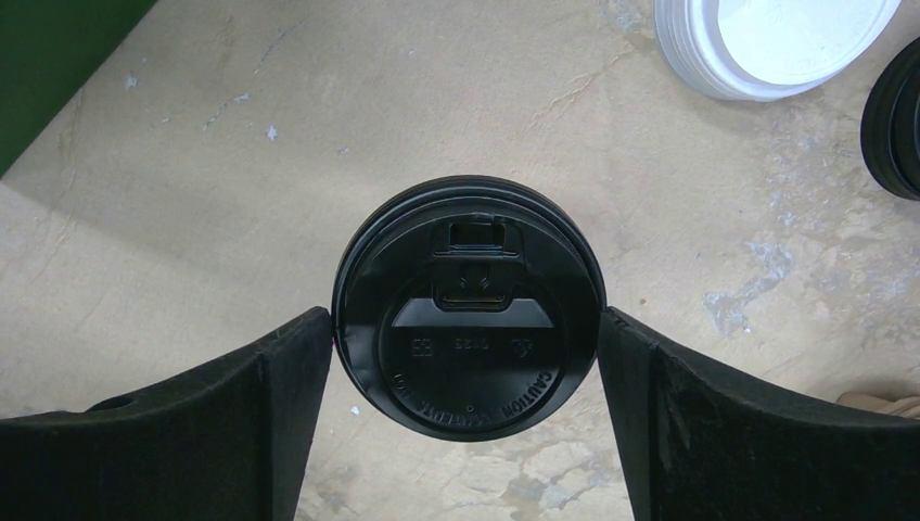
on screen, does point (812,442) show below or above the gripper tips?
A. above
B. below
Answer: B
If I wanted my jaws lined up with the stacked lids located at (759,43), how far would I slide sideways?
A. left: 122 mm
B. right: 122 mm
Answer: B
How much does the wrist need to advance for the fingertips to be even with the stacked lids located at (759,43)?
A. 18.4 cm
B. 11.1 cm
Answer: B
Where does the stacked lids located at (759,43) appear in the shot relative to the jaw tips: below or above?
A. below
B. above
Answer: B
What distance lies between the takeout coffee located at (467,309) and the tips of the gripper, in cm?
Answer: 0.8 cm.
